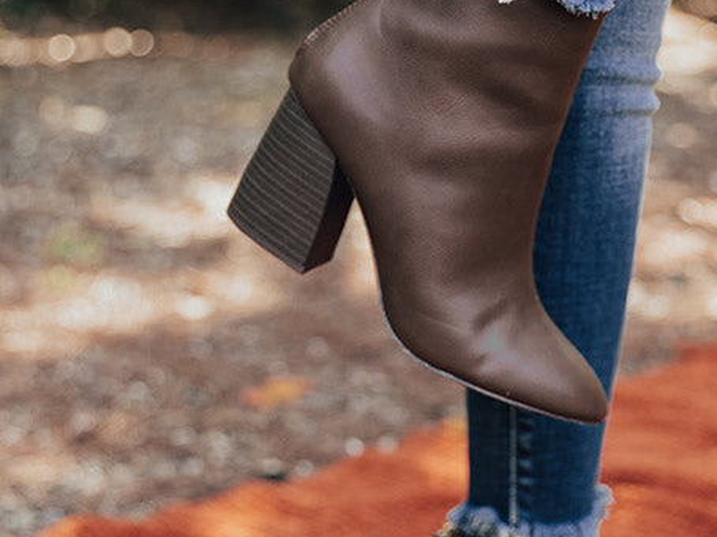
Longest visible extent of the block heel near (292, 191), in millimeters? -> About 84 mm.
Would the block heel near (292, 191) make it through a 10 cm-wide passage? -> Yes.
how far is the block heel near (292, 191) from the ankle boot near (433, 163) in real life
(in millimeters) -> About 77 mm.
